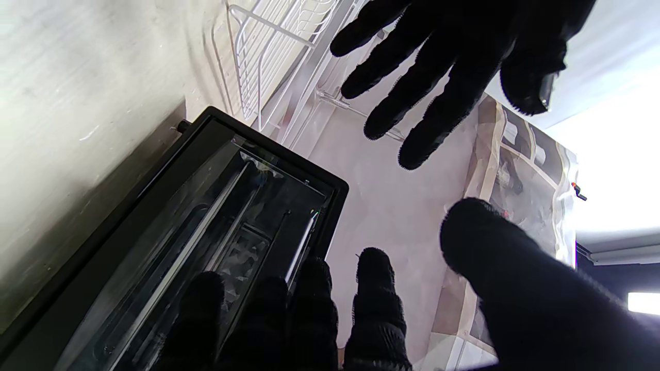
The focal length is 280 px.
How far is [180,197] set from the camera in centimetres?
24.9

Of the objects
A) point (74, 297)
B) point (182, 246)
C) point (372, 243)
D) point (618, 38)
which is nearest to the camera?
point (74, 297)

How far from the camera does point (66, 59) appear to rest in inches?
5.40

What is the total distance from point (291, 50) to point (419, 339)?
0.717m

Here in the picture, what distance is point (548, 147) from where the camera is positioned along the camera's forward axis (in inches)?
36.56

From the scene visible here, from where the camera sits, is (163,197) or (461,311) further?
(461,311)

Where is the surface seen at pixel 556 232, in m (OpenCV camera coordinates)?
(0.714, 0.143, 0.834)

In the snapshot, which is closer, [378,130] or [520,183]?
[378,130]

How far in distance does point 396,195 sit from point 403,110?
56.9 centimetres

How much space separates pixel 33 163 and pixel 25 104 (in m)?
0.038

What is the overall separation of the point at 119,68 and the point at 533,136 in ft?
3.690

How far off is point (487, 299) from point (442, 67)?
0.535ft

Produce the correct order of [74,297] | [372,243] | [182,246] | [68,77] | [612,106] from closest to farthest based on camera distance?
1. [68,77]
2. [74,297]
3. [182,246]
4. [372,243]
5. [612,106]

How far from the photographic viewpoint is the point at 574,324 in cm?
4.8

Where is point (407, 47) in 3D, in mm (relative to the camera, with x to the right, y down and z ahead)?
(63, -98, 199)

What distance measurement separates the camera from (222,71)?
0.334 m

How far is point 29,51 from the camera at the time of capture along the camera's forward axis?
0.387ft

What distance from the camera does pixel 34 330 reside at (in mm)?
175

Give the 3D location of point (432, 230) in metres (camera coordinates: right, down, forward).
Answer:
(0.303, 0.119, 0.743)

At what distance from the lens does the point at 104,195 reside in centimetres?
23.1

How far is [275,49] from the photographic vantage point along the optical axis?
0.493m

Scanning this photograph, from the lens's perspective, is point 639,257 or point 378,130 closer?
point 378,130

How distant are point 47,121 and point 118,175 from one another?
0.101 metres
